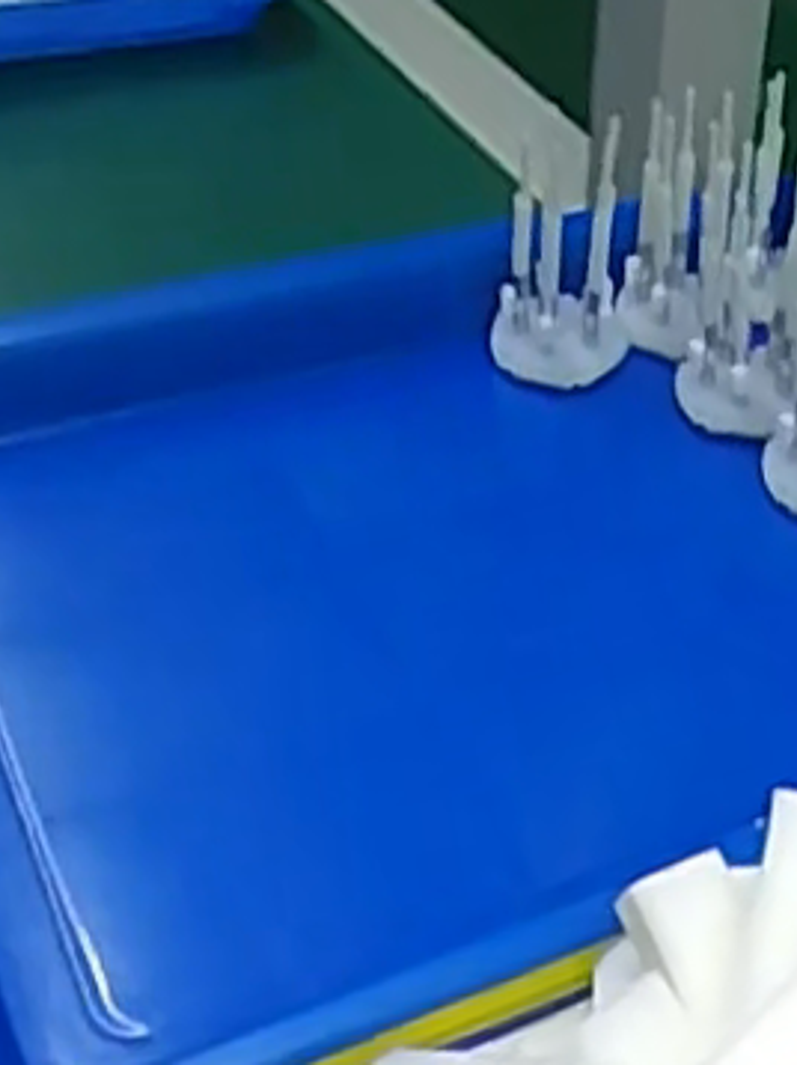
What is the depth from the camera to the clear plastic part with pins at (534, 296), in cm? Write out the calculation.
Edges: (539, 149), (550, 389)
Actual size across the line of sight ~ 6.7 cm
Apparent size = sqrt((550 - 539)**2 + (389 - 149)**2) = 240 px
Focal length ~ 1760 px
Distance from the camera = focal length * actual size / apparent size = 1760 * 6.7 / 240 = 49.1 cm
